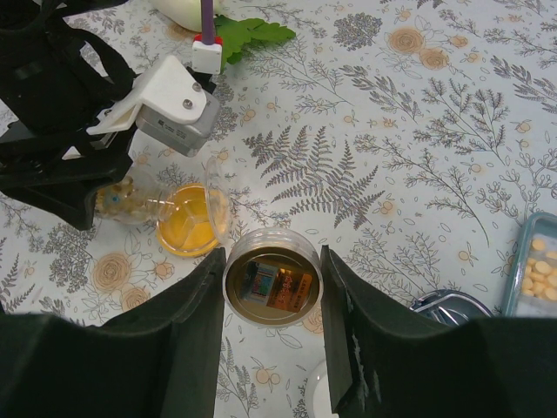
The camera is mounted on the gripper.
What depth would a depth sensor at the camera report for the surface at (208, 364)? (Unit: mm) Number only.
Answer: 106
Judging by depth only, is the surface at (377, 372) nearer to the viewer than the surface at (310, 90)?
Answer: Yep.
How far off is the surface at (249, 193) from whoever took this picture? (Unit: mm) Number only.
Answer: 349
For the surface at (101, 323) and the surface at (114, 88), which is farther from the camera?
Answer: surface at (101, 323)
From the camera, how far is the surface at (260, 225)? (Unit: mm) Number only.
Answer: 334
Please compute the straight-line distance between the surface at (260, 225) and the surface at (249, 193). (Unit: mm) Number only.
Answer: 37
